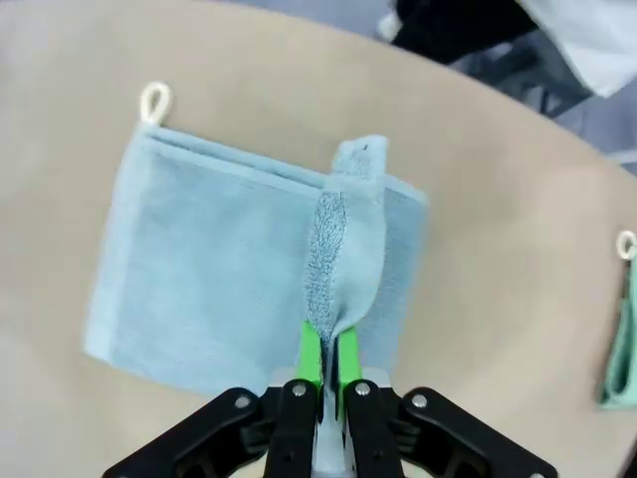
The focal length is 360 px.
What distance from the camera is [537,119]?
253 mm

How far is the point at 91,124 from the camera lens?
0.217 m

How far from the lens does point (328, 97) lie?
0.235 meters

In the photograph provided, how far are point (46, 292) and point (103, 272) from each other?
2.38 inches

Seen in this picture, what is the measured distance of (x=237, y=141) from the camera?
0.231 m

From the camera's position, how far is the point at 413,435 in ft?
0.306

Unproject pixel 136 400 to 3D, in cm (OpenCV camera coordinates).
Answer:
(-14.2, 11.9, 23.7)

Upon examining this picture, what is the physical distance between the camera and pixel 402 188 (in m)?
0.243

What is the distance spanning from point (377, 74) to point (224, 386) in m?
0.251

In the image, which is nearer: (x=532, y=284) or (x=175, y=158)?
(x=175, y=158)

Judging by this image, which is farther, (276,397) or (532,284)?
(532,284)

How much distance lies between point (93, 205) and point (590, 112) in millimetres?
1780

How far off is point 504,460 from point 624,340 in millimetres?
354

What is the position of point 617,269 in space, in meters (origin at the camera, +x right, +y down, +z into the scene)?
(0.300, 0.023, 0.274)

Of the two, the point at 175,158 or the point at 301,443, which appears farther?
the point at 175,158

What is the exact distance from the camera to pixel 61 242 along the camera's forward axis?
0.221 m

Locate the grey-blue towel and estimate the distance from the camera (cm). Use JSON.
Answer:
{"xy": [219, 289], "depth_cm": 23.5}

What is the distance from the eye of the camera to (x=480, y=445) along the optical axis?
78mm
